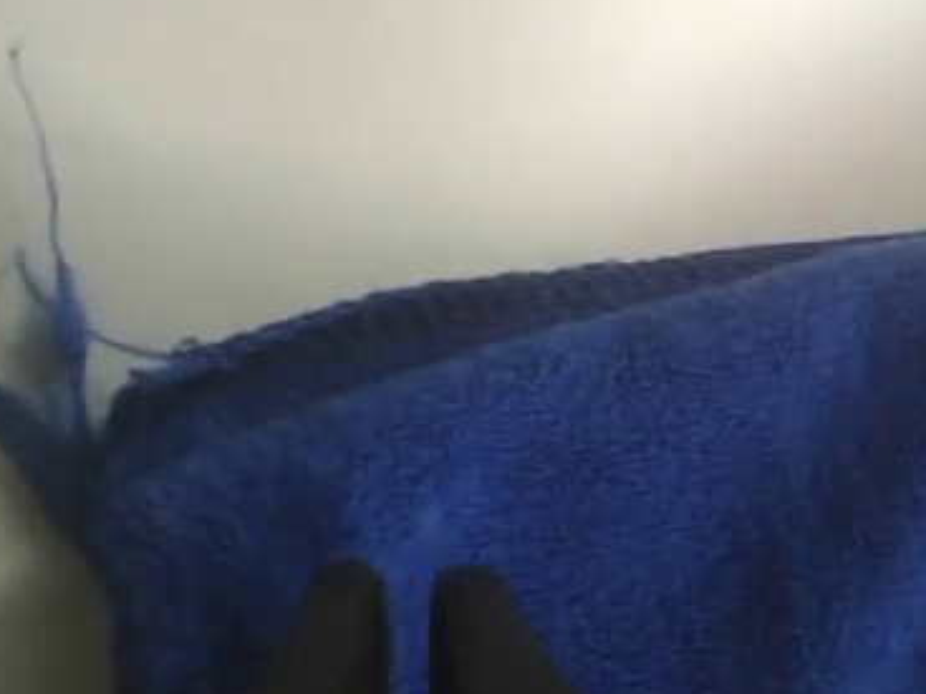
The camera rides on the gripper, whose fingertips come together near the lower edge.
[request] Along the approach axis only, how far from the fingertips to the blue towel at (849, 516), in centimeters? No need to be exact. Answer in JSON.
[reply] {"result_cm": 5}
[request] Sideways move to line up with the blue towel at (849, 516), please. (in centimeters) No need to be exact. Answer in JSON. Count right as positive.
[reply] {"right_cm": 6}
